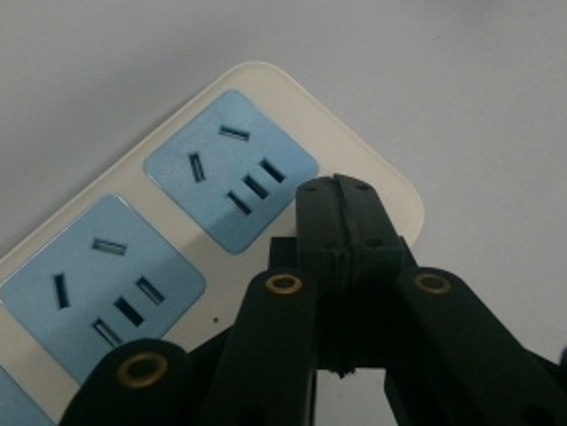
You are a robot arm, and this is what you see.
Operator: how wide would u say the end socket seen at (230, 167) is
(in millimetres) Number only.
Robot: 33
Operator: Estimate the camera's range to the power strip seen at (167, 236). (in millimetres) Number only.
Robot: 105
